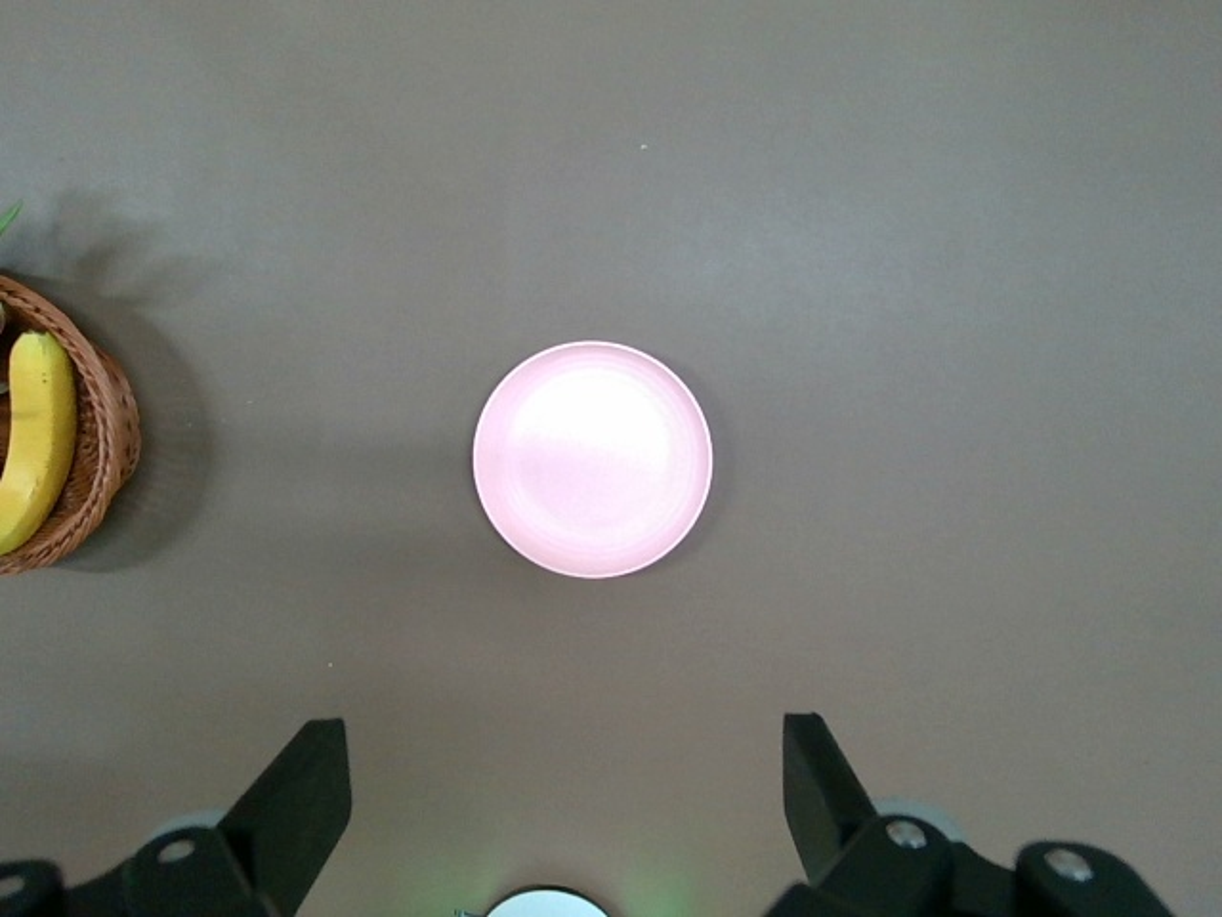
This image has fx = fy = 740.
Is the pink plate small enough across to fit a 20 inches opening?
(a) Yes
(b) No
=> (a)
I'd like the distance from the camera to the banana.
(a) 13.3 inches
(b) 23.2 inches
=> (b)
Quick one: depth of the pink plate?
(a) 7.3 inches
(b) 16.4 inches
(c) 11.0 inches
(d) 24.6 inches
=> (d)
